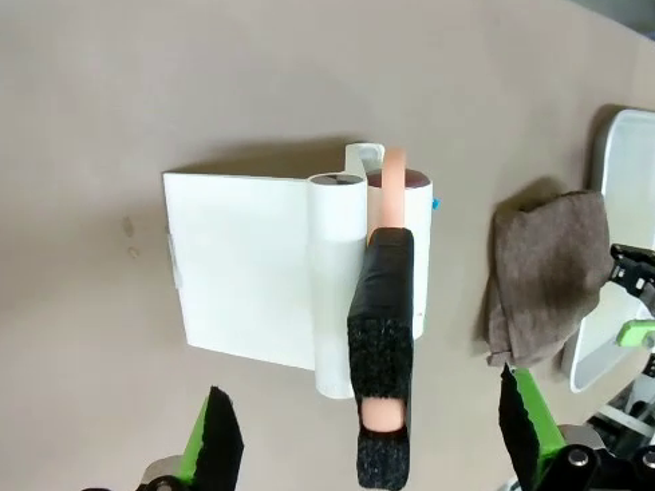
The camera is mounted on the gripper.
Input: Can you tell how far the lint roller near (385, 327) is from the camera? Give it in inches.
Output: approximately 6 in
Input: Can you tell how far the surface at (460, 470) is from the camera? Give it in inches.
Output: approximately 19 in
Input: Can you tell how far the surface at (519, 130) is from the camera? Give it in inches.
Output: approximately 15 in
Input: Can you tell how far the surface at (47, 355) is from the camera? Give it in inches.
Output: approximately 9 in
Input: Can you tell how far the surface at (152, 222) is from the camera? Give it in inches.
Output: approximately 10 in
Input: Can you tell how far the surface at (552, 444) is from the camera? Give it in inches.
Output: approximately 4 in
